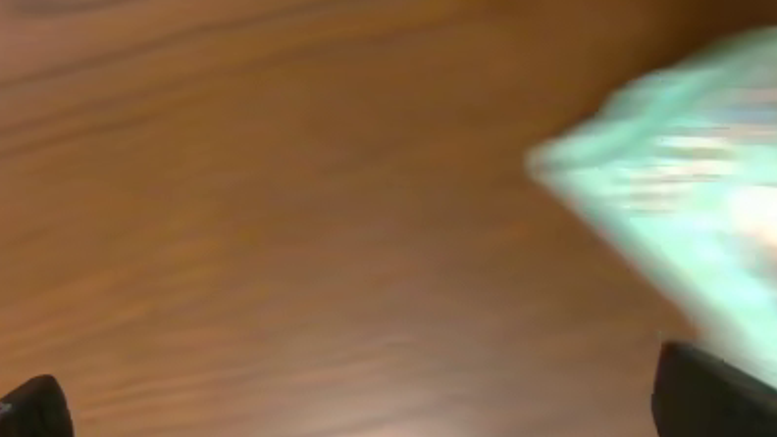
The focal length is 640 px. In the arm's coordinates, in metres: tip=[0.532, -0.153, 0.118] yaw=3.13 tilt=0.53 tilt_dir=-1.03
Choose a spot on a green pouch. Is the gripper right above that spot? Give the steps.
Green pouch: at (736, 173)
Where the gripper would land: (453, 291)
Gap right in the picture ≈ 0.079 m
Gap up in the picture ≈ 0.039 m
Picture right, in the arm's axes = (cos(yaw), sin(yaw)) = (cos(3.13), sin(3.13)) = (-1.000, 0.012)
Picture up, in the arm's axes = (-sin(yaw), cos(yaw)) = (-0.012, -1.000)
Move = gap right × picture right + gap up × picture up = 0.079 × (-1.000, 0.012) + 0.039 × (-0.012, -1.000) = (-0.079, -0.038) m
Target = tip + move = (0.532, -0.153) + (-0.079, -0.038) = (0.453, -0.191) m
Length of the move = √((-0.079)² + (-0.038)²) = 0.088 m
Lined up (within 0.02 m)? 0.088 ≥ 0.02, so no
